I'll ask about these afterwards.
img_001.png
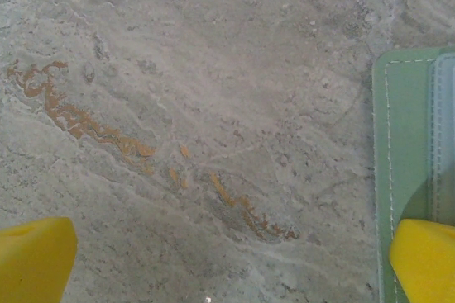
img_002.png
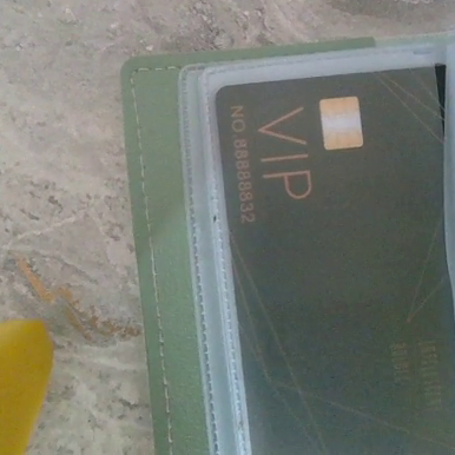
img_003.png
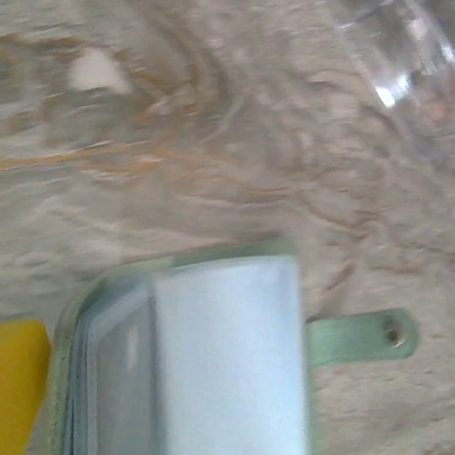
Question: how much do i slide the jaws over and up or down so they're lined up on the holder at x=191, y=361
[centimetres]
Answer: 3.4 to the left; 7.3 down

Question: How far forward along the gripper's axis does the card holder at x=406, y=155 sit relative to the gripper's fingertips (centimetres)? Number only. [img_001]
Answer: 1.3

